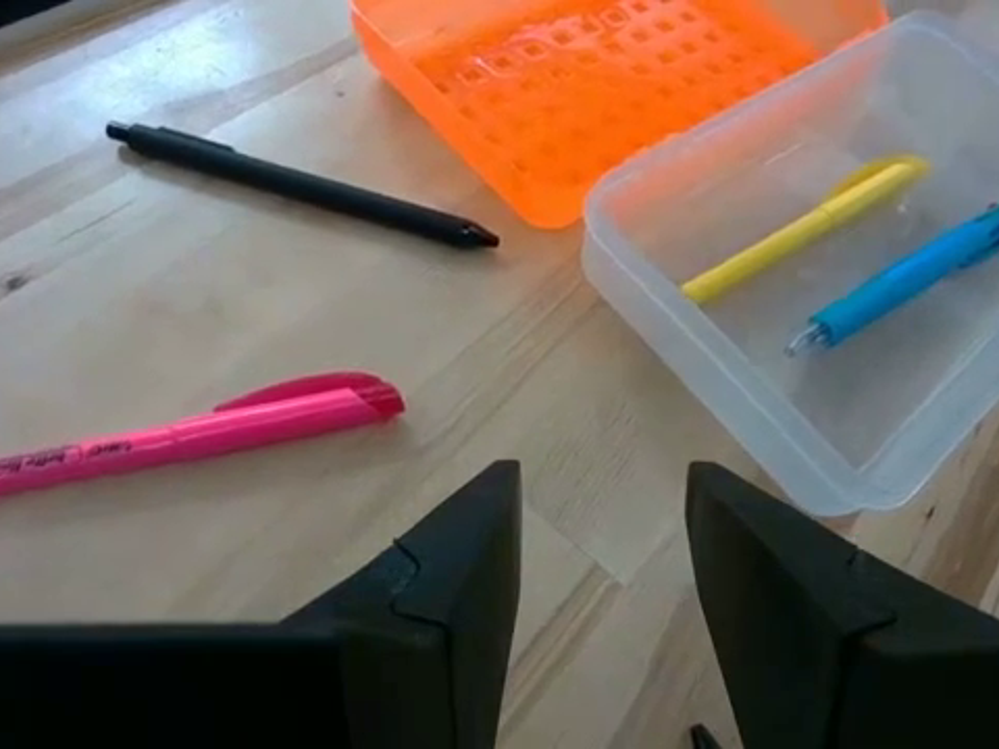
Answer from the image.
the yellow pen at [804, 221] lateral side relative to the gripper - right
Up/down (gripper camera) from the gripper's centerline to the black pen at [298, 186] - up
required TCP move to reach the blue pen at [910, 271] - right: 126 mm, then up: 7 mm, then forward: 158 mm
range to the pink highlighter from gripper tips - 145 mm
jaw tips to the black pen at [298, 186] forward along the approach axis - 151 mm
the black pen at [298, 186] lateral side relative to the gripper - left
